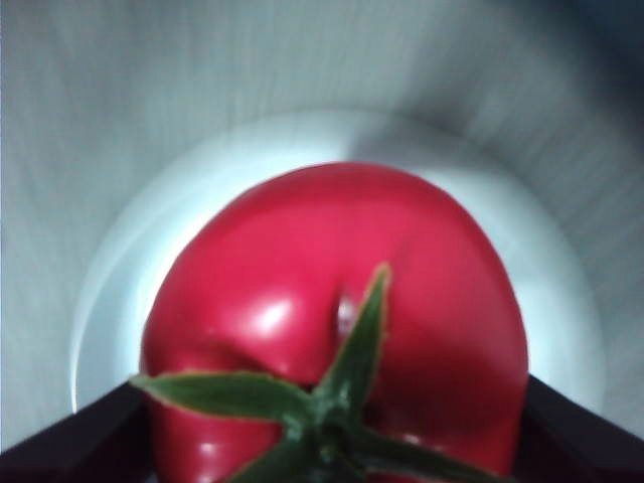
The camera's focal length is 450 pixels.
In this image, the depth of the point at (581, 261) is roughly 0.167 metres.
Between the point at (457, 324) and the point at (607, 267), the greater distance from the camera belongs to the point at (607, 267).
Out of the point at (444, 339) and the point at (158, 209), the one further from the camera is the point at (158, 209).
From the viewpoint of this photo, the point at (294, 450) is 0.066 metres away.
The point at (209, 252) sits 0.077 metres from the camera.
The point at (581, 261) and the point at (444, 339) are 0.122 metres apart.
